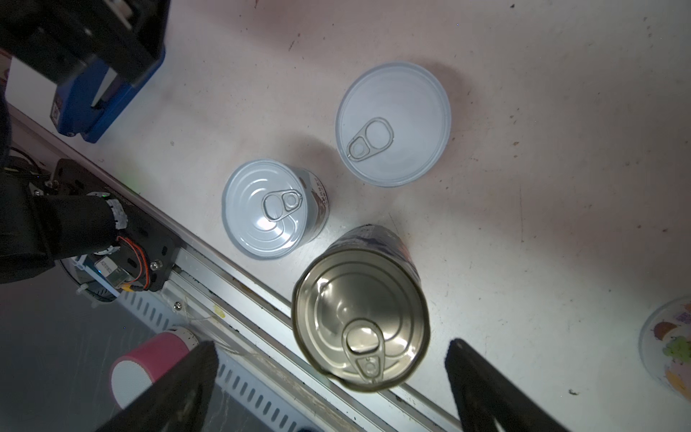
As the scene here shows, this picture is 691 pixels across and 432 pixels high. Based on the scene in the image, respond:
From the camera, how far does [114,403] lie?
32.0 centimetres

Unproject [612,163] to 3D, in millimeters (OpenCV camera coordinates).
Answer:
(212, -36, 182)

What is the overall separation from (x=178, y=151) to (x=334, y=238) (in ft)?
0.657

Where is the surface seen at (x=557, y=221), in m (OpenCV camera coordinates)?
(0.181, 0.005, 0.193)

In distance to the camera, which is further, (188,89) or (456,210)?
(188,89)

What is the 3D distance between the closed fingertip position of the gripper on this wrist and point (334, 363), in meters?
0.047

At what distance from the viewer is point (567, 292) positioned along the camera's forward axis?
195 mm

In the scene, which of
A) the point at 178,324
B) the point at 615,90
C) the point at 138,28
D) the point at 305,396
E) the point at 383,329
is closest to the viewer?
the point at 138,28

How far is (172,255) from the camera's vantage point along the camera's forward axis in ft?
0.908

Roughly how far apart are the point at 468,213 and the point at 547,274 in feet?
0.249

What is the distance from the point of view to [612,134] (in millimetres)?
181

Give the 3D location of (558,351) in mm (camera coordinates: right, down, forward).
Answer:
(188, 106, 199)

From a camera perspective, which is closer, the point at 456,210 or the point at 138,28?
the point at 138,28

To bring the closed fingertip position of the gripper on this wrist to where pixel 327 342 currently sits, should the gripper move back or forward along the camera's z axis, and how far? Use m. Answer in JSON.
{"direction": "forward", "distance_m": 0.039}

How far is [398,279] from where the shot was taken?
0.403 ft

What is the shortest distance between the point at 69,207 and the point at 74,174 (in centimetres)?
8.8

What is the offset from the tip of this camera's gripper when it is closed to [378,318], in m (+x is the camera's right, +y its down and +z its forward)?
(0.026, 0.000, 0.032)

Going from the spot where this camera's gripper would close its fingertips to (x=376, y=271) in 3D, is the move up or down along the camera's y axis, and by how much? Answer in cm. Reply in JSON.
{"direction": "up", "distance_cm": 2.3}

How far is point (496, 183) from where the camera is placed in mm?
201

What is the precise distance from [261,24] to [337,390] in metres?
0.353

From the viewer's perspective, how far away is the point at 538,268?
0.651 feet

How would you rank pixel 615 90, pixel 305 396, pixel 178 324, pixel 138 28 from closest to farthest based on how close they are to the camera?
pixel 138 28
pixel 615 90
pixel 305 396
pixel 178 324

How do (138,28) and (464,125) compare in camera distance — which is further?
(464,125)

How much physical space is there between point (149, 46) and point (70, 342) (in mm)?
440

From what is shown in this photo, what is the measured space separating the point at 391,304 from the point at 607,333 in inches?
7.99

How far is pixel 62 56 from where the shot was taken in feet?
0.298

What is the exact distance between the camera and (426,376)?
22.6 centimetres
